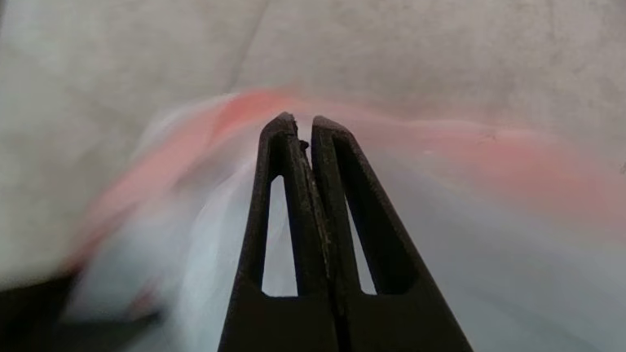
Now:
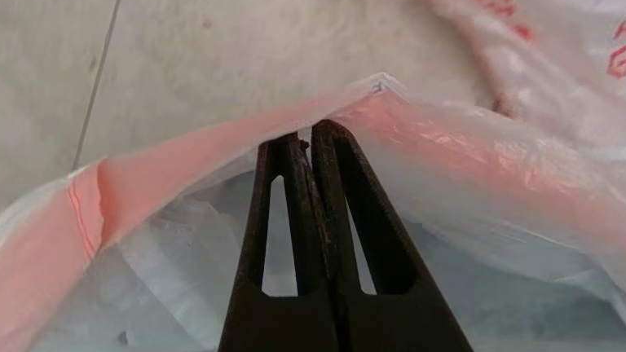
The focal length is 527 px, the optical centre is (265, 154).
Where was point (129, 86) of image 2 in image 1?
[296, 5]
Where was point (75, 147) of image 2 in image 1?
[239, 54]
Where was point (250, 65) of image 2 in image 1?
[417, 1]
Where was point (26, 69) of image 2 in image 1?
out of view
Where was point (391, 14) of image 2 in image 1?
out of view
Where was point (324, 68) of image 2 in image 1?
[493, 14]
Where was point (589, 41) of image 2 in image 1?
out of view
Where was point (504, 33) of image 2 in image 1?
out of view
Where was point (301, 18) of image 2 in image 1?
out of view
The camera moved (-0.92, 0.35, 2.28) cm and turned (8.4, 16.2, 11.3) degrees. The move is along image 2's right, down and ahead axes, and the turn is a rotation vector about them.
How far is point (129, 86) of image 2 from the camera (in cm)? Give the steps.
Same point in image 1: (296, 5)
Lens distortion: small
Corrected for the turn = (296, 5) rotated by (-8.4, -16.2, -11.3) degrees = (124, 94)
Disparity in y = 94 - 86 = 8 px, too small to triangulate
Depth by eye: about 43.1 cm
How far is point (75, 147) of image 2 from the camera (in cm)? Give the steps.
Same point in image 1: (239, 54)
Lens distortion: small
Corrected for the turn = (239, 54) rotated by (-8.4, -16.2, -11.3) degrees = (73, 151)
Disparity in y = 151 - 147 = 4 px, too small to triangulate
Depth by eye: about 44.2 cm
